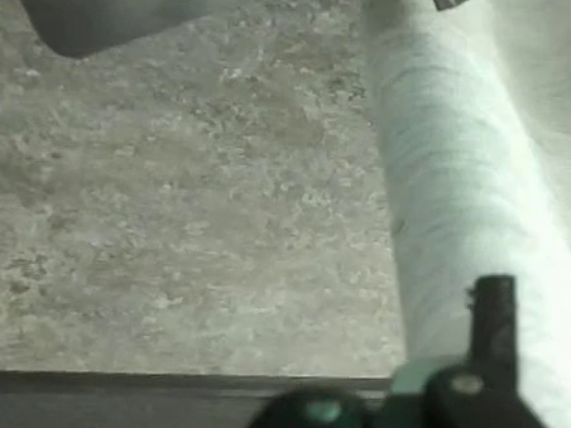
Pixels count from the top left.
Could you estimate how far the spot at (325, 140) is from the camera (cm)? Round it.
138 centimetres

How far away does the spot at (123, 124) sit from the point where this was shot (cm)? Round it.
141 centimetres

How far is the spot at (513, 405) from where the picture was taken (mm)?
116 millimetres

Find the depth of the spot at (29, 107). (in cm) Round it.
141 centimetres

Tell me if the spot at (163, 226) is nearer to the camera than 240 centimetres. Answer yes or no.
yes

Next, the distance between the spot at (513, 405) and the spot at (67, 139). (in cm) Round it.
135 centimetres

